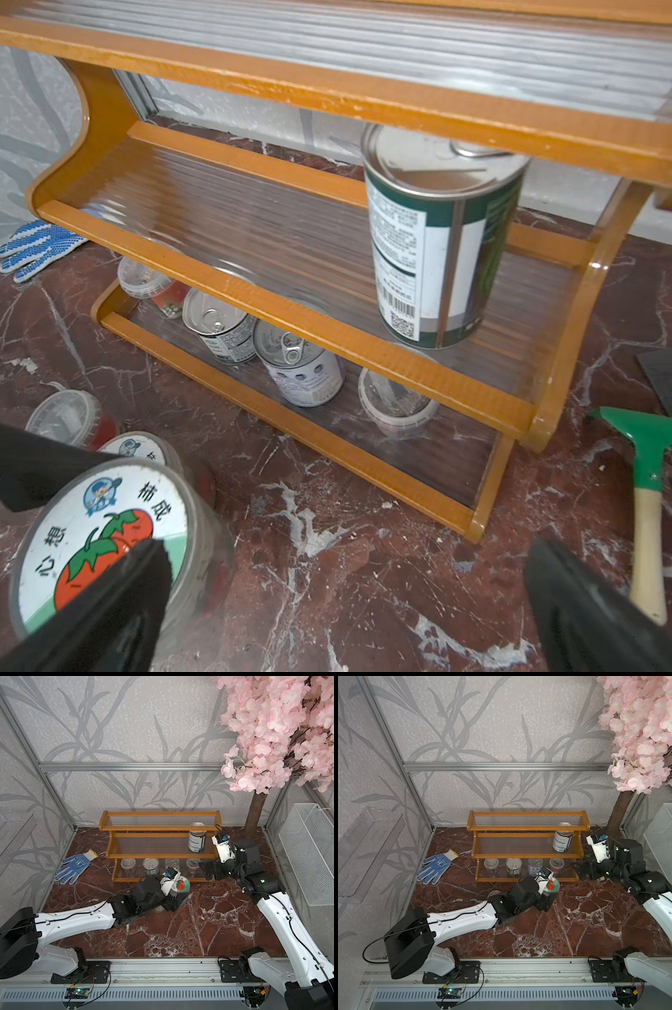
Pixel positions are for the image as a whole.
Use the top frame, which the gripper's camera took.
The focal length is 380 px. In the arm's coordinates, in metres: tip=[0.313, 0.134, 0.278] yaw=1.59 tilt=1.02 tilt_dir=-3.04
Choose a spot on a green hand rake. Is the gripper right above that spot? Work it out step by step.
Green hand rake: pixel (646, 464)
Spot straight below the gripper: (391, 579)
Error right in the picture ≈ 0.213 m
Error up in the picture ≈ 0.075 m
Picture right, in the arm's axes = (cos(yaw), sin(yaw)) = (cos(1.59), sin(1.59)) = (-0.019, 1.000)
Picture up, in the arm's axes = (-sin(yaw), cos(yaw)) = (-1.000, -0.019)
Move = error right × picture right + error up × picture up = 0.213 × (-0.019, 1.000) + 0.075 × (-1.000, -0.019) = (-0.079, 0.212) m
New position = tip + move = (0.313, 0.134) + (-0.079, 0.212) = (0.234, 0.346) m
Length of the move = √((-0.079)² + 0.212²) = 0.226 m
Lined up (within 0.02 m)? 0.226 ≥ 0.02, so no
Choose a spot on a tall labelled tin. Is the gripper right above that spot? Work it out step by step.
Tall labelled tin: pixel (436, 246)
Spot straight below the gripper: (391, 579)
Error right in the picture ≈ 0.037 m
Error up in the picture ≈ 0.116 m
Picture right, in the arm's axes = (cos(yaw), sin(yaw)) = (cos(1.59), sin(1.59)) = (-0.019, 1.000)
Picture up, in the arm's axes = (-sin(yaw), cos(yaw)) = (-1.000, -0.019)
Move = error right × picture right + error up × picture up = 0.037 × (-0.019, 1.000) + 0.116 × (-1.000, -0.019) = (-0.117, 0.035) m
New position = tip + move = (0.313, 0.134) + (-0.117, 0.035) = (0.196, 0.169) m
Length of the move = √((-0.117)² + 0.035²) = 0.122 m
Lined up (within 0.02 m)? 0.122 ≥ 0.02, so no
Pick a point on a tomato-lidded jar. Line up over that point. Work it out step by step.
Tomato-lidded jar: pixel (99, 542)
Spot straight below the gripper: (391, 579)
Error right in the picture ≈ -0.131 m
Error up in the picture ≈ 0.011 m
Picture right, in the arm's axes = (cos(yaw), sin(yaw)) = (cos(1.59), sin(1.59)) = (-0.019, 1.000)
Picture up, in the arm's axes = (-sin(yaw), cos(yaw)) = (-1.000, -0.019)
Move = error right × picture right + error up × picture up = -0.131 × (-0.019, 1.000) + 0.011 × (-1.000, -0.019) = (-0.009, -0.131) m
New position = tip + move = (0.313, 0.134) + (-0.009, -0.131) = (0.304, 0.003) m
Length of the move = √((-0.009)² + (-0.131)²) = 0.131 m
Lined up already (within 0.02 m)? 0.131 ≥ 0.02, so no
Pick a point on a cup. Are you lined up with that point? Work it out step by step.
Cup: pixel (68, 416)
Spot straight below the gripper: (391, 579)
Error right in the picture ≈ -0.309 m
Error up in the picture ≈ 0.128 m
Picture right, in the arm's axes = (cos(yaw), sin(yaw)) = (cos(1.59), sin(1.59)) = (-0.019, 1.000)
Picture up, in the arm's axes = (-sin(yaw), cos(yaw)) = (-1.000, -0.019)
Move = error right × picture right + error up × picture up = -0.309 × (-0.019, 1.000) + 0.128 × (-1.000, -0.019) = (-0.122, -0.311) m
New position = tip + move = (0.313, 0.134) + (-0.122, -0.311) = (0.191, -0.177) m
Length of the move = √((-0.122)² + (-0.311)²) = 0.334 m
Lined up (within 0.02 m)? 0.334 ≥ 0.02, so no
